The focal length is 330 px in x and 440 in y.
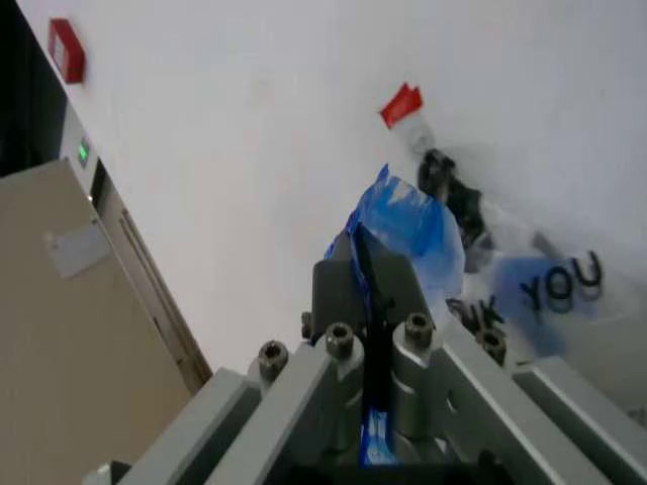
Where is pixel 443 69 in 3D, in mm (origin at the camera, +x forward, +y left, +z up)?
(411, -156, 166)

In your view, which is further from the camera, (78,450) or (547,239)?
(78,450)

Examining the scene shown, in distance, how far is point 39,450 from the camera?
152.6 cm

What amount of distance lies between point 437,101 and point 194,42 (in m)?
0.465

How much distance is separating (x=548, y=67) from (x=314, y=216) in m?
0.363

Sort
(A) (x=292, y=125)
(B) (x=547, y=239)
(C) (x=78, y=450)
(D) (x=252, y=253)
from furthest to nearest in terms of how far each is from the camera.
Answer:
(C) (x=78, y=450) → (D) (x=252, y=253) → (A) (x=292, y=125) → (B) (x=547, y=239)

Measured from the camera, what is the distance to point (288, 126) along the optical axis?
56.1 cm

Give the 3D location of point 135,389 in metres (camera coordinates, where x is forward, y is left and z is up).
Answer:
(1.861, 1.046, -0.621)

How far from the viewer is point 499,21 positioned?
366mm

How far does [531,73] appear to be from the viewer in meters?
0.363

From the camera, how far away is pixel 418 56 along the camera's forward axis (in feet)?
1.387

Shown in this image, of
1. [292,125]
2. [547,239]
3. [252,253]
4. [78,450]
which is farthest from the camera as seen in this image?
[78,450]

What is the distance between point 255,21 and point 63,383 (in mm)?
1832

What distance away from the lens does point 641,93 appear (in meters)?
0.321

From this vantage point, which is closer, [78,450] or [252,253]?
[252,253]

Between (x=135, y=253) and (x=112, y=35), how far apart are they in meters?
2.977

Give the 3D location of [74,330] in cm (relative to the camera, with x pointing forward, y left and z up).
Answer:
(177.0, 133.2, -35.2)

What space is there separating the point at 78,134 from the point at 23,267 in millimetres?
1986

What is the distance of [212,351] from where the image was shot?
0.895m

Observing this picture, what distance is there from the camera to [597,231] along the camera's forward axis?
1.211 feet

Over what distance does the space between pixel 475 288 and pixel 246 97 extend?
1.474ft

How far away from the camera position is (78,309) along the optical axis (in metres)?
1.815
